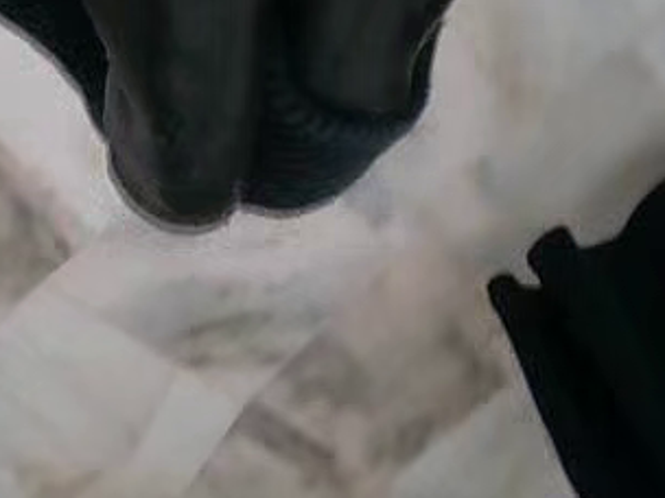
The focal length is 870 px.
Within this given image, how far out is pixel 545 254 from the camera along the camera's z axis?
3.014 feet

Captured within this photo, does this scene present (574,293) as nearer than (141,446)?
Yes

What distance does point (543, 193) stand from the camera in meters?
1.048

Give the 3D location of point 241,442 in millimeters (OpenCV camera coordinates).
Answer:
(-129, 271, 1225)

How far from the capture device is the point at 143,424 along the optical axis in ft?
3.817

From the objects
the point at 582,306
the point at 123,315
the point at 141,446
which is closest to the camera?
the point at 582,306

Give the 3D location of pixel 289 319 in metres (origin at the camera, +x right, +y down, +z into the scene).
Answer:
(-0.055, 0.088, 1.088)

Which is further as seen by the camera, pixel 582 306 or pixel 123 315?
pixel 123 315

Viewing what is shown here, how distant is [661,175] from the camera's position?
1.081 m

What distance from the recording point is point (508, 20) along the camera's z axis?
89.8cm

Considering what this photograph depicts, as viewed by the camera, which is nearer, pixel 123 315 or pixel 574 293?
pixel 574 293

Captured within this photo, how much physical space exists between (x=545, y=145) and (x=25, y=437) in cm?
75.5

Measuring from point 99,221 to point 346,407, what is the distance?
0.464 m

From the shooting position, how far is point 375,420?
1247 mm

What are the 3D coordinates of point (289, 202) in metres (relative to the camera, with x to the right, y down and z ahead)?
(-0.005, -0.005, 0.092)

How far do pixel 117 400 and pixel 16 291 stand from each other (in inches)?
9.00

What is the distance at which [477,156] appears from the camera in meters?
0.988

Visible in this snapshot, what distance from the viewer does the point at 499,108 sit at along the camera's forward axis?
95.7 cm

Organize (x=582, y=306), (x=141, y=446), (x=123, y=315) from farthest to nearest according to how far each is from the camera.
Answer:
(x=141, y=446), (x=123, y=315), (x=582, y=306)

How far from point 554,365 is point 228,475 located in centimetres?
57.8

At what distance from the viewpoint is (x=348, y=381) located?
1.184 m

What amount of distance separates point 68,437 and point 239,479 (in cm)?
26.7

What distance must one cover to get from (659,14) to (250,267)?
0.505 metres
